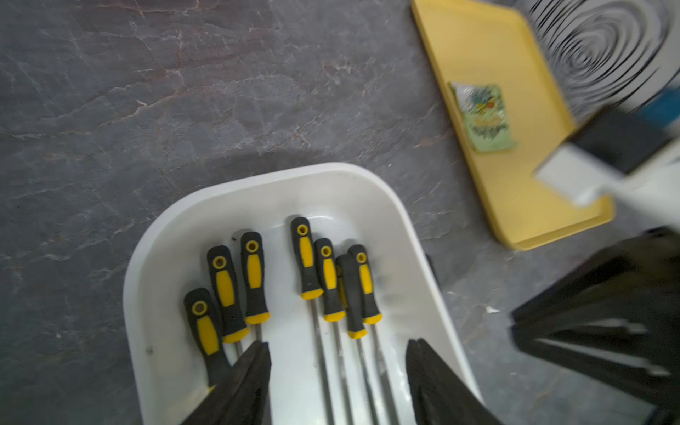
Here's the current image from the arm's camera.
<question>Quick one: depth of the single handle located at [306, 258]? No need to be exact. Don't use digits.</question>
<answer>Nineteen centimetres</answer>
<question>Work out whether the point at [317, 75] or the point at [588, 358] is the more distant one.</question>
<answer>The point at [317, 75]</answer>
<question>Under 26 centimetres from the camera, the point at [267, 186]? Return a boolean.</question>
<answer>True</answer>
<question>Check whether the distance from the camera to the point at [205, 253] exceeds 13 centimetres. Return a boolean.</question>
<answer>True</answer>
